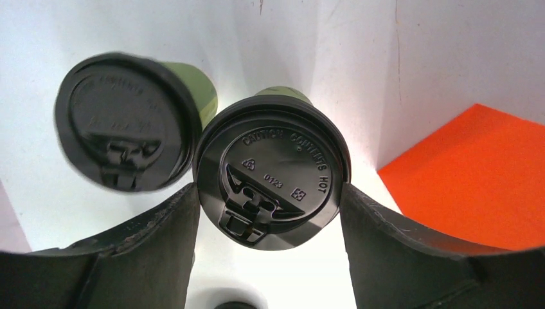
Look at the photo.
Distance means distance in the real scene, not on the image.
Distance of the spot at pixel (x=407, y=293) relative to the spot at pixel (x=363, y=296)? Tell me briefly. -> approx 4.0cm
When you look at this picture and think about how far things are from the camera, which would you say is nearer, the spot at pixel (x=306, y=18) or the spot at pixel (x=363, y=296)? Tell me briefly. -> The spot at pixel (x=363, y=296) is nearer the lens.
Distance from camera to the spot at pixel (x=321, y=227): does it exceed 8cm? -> Yes.
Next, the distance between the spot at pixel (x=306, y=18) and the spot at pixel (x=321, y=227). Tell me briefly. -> Just about 18.0cm.
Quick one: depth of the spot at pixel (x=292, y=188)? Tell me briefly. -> 14.1cm.
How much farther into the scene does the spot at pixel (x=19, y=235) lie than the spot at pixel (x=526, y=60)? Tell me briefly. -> Close to 11.9cm.
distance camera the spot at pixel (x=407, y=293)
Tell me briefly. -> That's 7.3cm.
